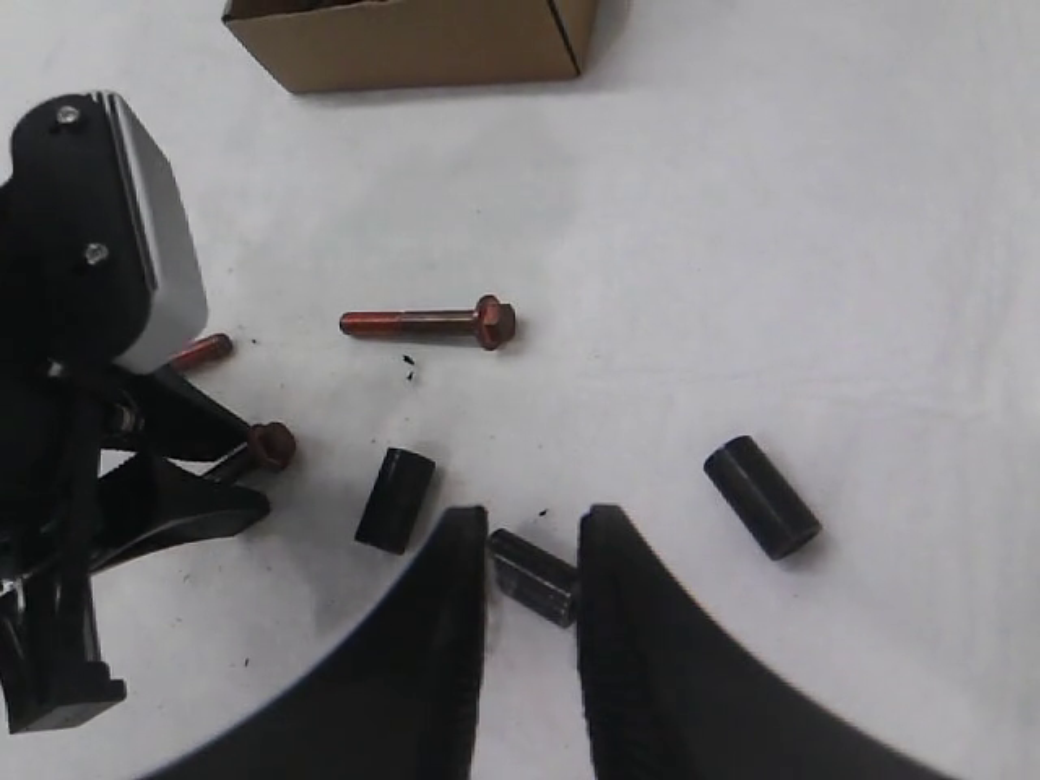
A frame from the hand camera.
Guess the length of the outer sleeve. I need it in cm.
4
Looking at this photo, is the outer sleeve or the cardboard box farther from where the picture was taken?
cardboard box
Checking: how far is the cardboard box at pixel (408, 36) from the outer sleeve at pixel (762, 499)? I need it in cm.
23
Planning a pinch grasp: is the outer sleeve narrower than the 0.67 centimeters finger gap? Return a boolean.
False
